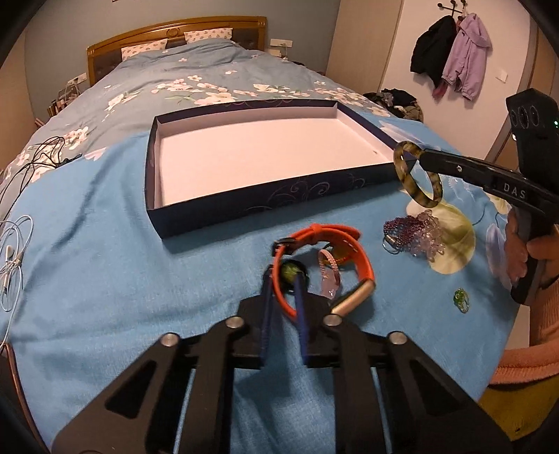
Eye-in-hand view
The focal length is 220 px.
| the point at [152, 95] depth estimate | 44 cm. |
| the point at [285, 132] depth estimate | 27 cm. |
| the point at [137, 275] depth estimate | 13 cm. |
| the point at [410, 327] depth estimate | 13 cm. |
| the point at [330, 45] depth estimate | 186 cm. |
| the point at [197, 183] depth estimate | 19 cm. |
